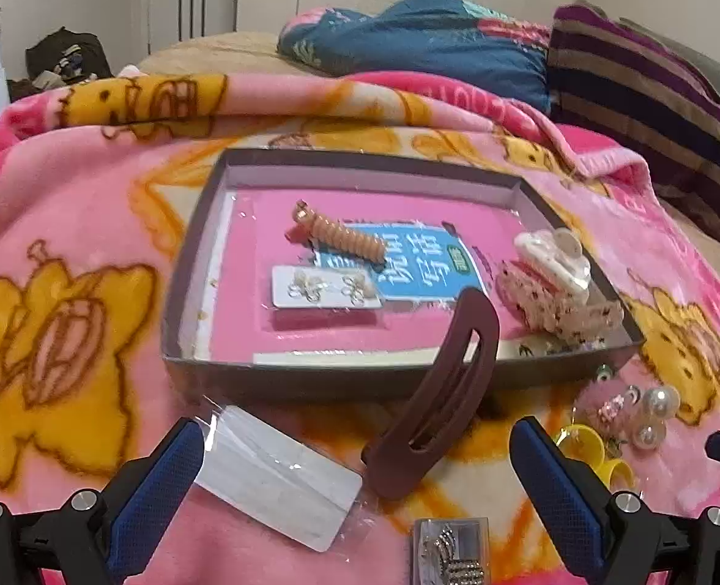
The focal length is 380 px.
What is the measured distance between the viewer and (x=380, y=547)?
14.2 cm

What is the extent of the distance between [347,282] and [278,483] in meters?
0.128

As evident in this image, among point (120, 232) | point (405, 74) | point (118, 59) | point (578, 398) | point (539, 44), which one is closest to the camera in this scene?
point (578, 398)

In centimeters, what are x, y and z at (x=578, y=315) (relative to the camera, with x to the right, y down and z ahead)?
(14.4, 1.3, 21.9)

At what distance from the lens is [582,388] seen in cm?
22.2

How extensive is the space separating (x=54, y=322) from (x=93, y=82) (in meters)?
0.327

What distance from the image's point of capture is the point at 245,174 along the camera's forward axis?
32.2 centimetres

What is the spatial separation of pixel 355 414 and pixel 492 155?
429 millimetres

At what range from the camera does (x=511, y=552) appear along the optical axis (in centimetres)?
14.4

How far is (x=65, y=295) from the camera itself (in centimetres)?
21.1

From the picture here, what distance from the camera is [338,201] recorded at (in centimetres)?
33.2

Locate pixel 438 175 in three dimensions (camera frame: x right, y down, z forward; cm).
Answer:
(7.8, -11.7, 35.9)

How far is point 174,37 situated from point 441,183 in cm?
325.0

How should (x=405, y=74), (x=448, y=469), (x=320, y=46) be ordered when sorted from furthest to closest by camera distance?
(x=320, y=46) > (x=405, y=74) > (x=448, y=469)

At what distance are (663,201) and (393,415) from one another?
789 millimetres

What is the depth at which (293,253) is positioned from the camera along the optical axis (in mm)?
269

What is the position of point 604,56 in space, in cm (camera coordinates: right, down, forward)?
(45.2, -45.1, 48.9)

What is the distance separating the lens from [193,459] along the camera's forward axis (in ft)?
0.319

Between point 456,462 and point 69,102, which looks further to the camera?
point 69,102

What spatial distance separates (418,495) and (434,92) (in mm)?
546

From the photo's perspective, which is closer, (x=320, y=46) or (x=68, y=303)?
(x=68, y=303)

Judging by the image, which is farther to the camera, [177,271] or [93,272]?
[93,272]

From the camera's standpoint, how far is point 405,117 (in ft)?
1.553
